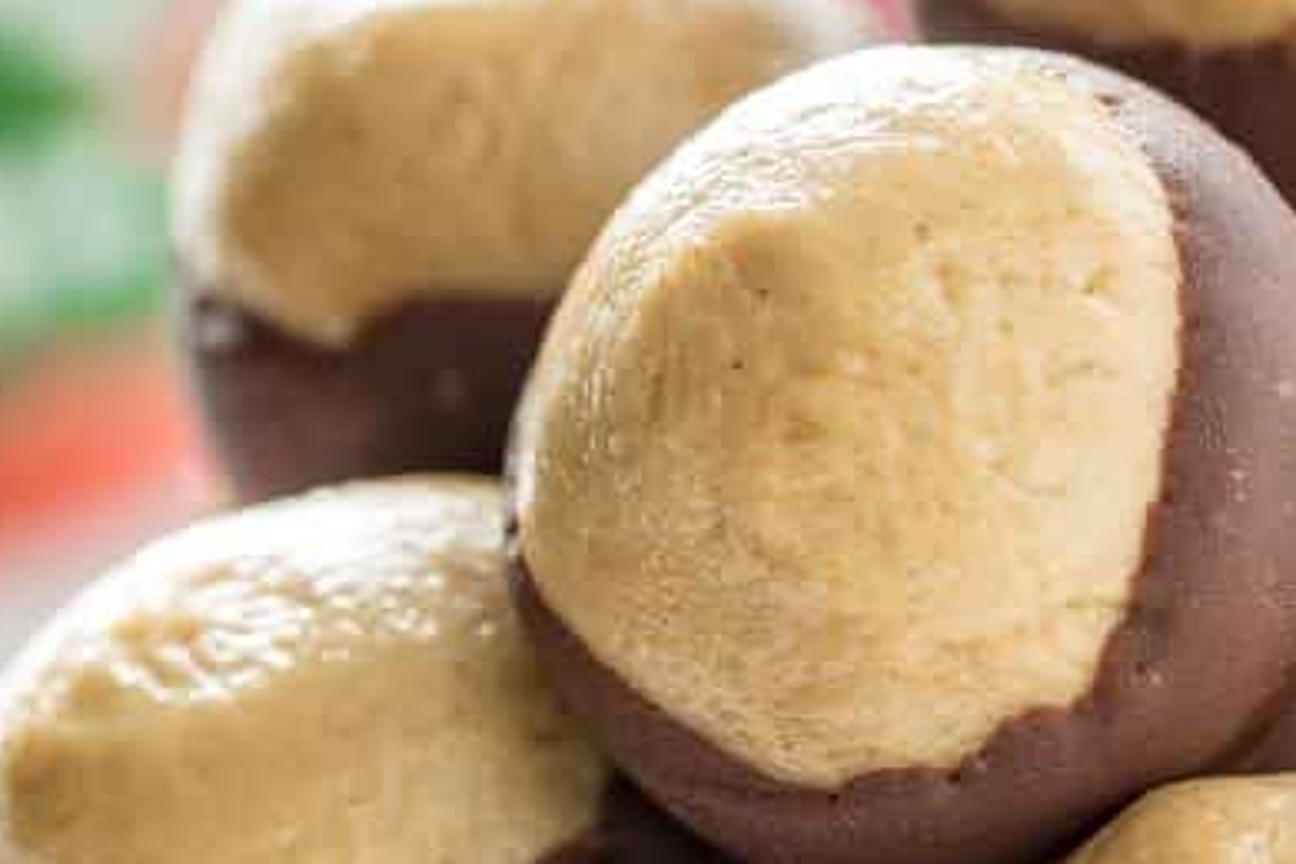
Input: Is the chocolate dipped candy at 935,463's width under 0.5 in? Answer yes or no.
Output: No
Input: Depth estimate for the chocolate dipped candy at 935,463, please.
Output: Approximately 10.7 in
